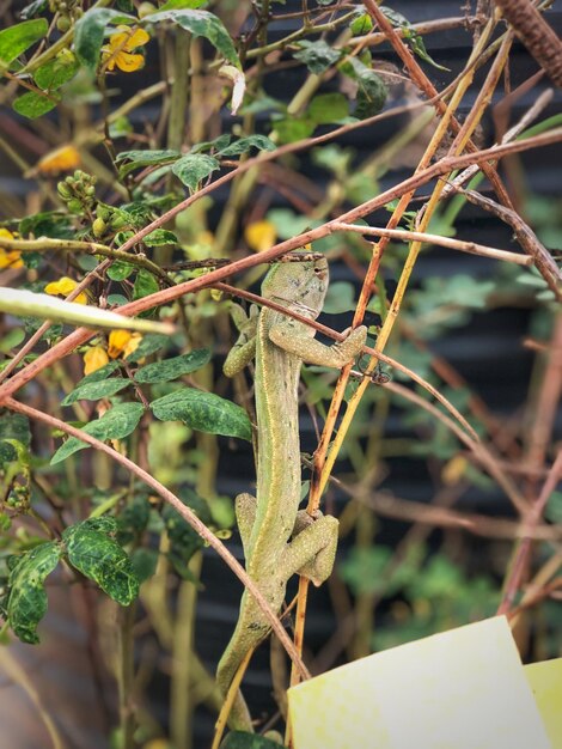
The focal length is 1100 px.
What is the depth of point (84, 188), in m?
0.389
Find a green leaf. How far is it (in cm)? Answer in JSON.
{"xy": [203, 413], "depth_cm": 36.7}
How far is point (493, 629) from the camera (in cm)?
32.7
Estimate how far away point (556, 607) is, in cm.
65.0
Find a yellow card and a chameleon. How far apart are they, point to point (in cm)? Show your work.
Yellow card: at (425, 698), depth ≈ 32.1 cm
Chameleon: at (278, 455), depth ≈ 44.6 cm
Gap across the image ≈ 7.5 cm
Depth gap = 44.6 - 32.1 = 12.5 cm
Total distance = √(gap across the image² + depth gap²) = √(7.5² + 12.5²) = 14.6 cm
